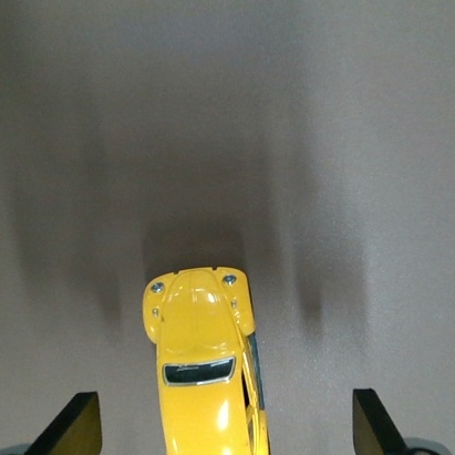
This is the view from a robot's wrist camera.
Gripper pointing at the yellow beetle car with under 1 cm of offset from its axis? Return a boolean.
false
Find the distance between the yellow beetle car and the camera. Answer in centimeters. Tell me briefly.
17 cm or so.
